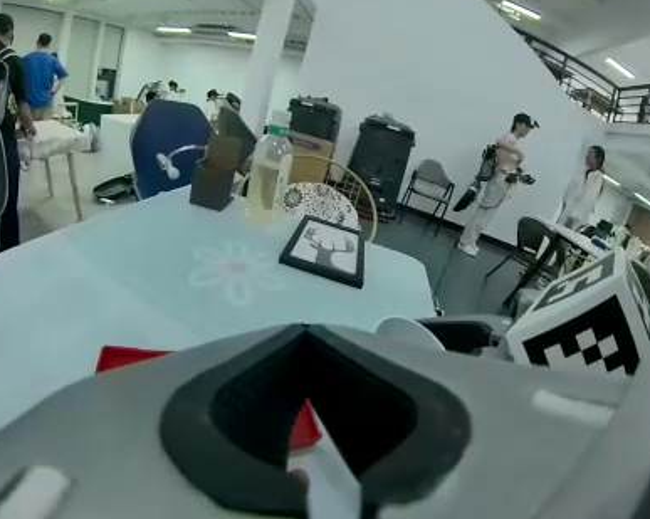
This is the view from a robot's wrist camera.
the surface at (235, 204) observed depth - 58 centimetres
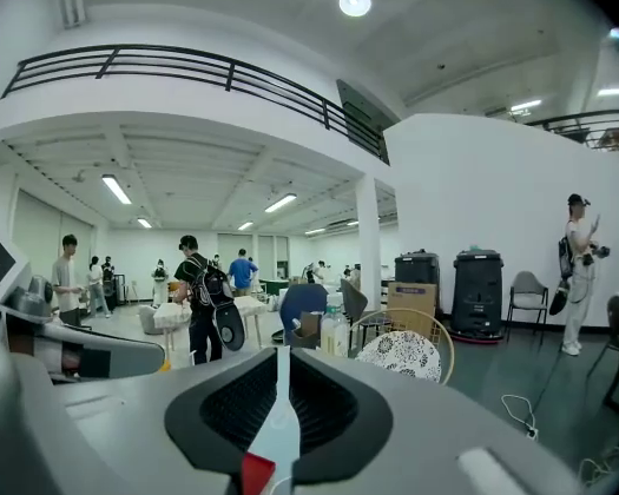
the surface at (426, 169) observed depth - 270 centimetres
